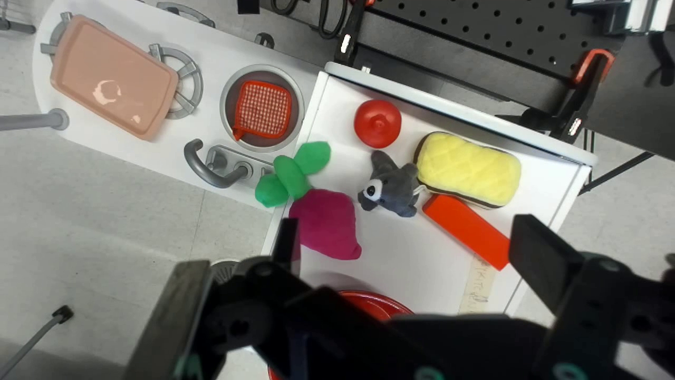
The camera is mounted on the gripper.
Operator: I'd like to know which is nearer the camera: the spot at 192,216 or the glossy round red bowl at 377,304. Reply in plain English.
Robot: The glossy round red bowl at 377,304 is the nearer one.
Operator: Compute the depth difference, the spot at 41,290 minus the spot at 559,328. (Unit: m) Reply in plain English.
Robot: It's 1.33 m farther away.
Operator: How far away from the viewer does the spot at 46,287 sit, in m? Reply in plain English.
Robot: 1.40 m or so.
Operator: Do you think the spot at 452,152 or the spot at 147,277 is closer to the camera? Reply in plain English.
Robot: The spot at 452,152 is closer.
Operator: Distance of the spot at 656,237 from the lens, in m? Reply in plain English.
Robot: Roughly 1.19 m.
